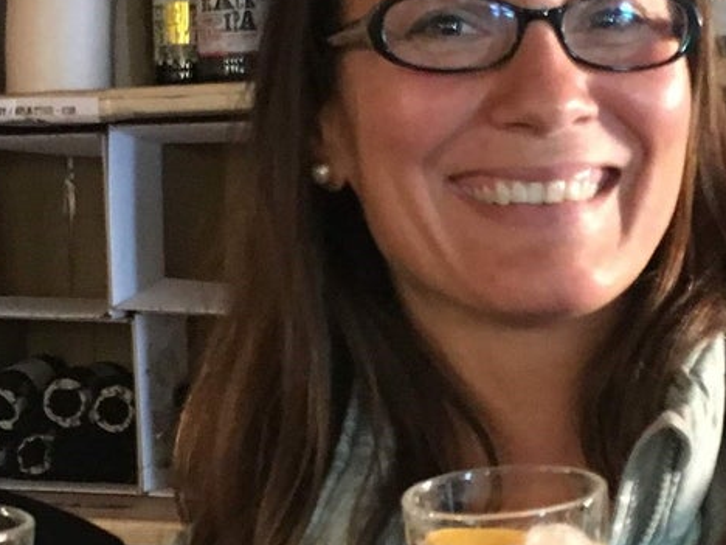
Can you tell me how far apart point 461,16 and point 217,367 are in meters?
0.47

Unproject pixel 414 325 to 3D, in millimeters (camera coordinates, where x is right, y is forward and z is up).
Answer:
(52, 1627, -54)

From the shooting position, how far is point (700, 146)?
1635 millimetres

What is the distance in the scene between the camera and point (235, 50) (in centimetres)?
288

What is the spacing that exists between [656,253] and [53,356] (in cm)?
235

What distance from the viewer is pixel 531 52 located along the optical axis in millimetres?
1466

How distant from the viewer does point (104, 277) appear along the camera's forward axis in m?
3.72

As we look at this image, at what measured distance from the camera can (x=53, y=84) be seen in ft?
10.0

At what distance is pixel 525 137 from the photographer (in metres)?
1.46

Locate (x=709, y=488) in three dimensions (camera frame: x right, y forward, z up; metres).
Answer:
(0.32, 1.48, -0.20)

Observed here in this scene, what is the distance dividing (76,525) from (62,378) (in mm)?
1756

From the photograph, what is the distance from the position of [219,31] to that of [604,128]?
59.4 inches

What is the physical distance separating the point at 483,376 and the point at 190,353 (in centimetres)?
185

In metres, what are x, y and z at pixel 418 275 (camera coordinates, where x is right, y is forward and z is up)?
(0.05, 1.55, 0.00)

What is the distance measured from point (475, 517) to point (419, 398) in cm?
50

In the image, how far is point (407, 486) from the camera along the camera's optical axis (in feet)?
5.02

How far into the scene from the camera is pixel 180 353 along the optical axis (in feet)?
10.7

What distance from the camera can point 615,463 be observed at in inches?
59.4
